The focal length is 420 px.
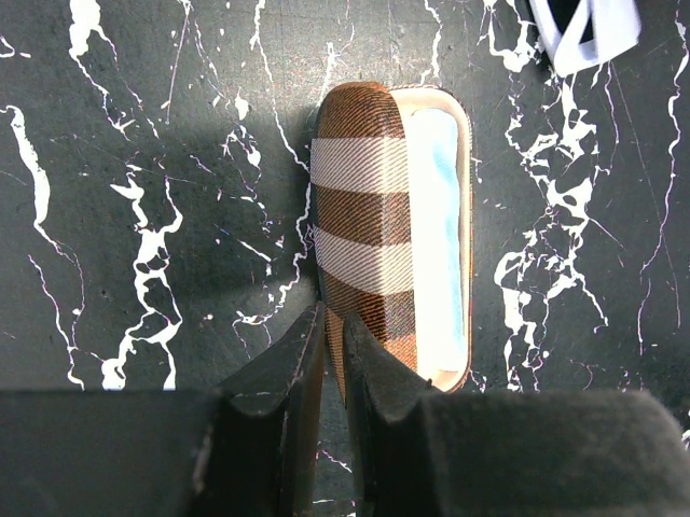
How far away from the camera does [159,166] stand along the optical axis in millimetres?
188

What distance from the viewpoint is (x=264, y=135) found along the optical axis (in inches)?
7.55

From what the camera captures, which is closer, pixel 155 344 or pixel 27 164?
pixel 27 164

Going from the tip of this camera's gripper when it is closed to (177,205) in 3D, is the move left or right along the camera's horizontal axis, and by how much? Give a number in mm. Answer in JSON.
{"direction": "left", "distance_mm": 72}

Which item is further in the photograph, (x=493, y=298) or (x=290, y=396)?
(x=493, y=298)

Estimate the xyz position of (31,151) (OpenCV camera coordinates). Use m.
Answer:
(-0.129, -0.047, 0.177)

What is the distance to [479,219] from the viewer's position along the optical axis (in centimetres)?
22.3

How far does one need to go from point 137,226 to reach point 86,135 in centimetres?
4.3

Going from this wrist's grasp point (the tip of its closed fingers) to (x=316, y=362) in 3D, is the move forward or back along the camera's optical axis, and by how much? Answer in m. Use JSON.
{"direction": "back", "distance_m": 0.031}

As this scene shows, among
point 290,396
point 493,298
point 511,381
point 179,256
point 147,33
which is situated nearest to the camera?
point 290,396

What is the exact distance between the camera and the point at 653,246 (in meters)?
0.249

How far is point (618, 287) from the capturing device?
25.4cm

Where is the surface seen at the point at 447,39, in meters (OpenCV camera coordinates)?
(0.051, -0.103, 0.194)

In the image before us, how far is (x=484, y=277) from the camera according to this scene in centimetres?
23.5

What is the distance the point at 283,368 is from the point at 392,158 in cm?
6.9

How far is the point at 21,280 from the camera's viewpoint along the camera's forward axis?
7.52 inches

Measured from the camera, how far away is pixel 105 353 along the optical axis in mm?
208

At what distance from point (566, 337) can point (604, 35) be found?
0.165 metres

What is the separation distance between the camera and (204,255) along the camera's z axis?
203 millimetres

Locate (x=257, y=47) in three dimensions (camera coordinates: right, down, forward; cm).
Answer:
(-3.4, -9.2, 18.1)

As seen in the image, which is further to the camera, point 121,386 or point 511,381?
point 511,381

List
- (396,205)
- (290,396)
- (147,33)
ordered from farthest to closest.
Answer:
(147,33), (396,205), (290,396)

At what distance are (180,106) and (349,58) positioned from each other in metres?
0.077

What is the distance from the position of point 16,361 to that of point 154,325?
67 millimetres

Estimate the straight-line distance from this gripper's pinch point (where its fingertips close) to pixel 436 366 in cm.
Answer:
9.9

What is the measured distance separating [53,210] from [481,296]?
21.7 cm

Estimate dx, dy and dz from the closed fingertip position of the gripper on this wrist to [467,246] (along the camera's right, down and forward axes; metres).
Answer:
(0.065, -0.026, 0.055)
